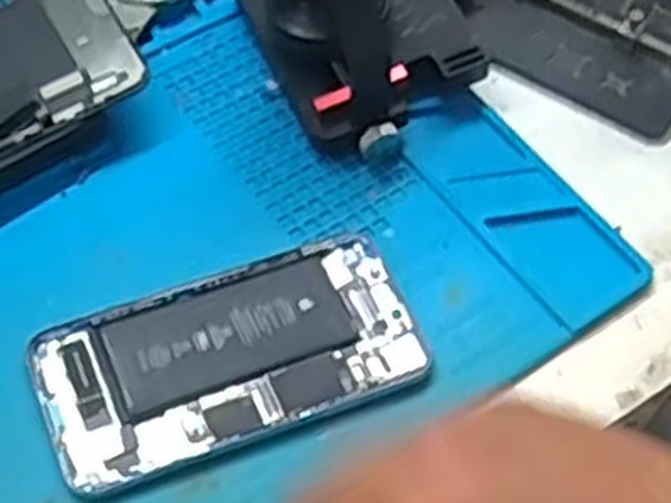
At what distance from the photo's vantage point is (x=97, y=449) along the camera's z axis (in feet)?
1.30

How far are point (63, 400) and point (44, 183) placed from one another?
0.348ft

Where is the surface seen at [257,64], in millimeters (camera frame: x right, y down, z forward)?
(-37, -87, 518)

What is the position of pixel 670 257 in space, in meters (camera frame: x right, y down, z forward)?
(0.146, 0.003, 0.475)

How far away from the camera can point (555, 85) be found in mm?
525

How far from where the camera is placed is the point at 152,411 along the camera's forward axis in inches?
16.07

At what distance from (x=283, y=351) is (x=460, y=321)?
2.98 inches

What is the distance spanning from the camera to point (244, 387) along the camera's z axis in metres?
0.41

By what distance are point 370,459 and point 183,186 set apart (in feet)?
0.72

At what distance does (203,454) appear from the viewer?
1.315 ft

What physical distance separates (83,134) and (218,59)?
78 mm

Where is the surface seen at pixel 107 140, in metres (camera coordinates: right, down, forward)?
(-0.101, -0.049, 0.483)

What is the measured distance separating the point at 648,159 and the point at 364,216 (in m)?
0.14

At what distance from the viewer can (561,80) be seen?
526mm

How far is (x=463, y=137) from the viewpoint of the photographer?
496 millimetres

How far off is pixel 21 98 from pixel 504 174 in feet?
0.69

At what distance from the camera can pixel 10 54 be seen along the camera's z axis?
18.63 inches

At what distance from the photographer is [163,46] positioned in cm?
51.6
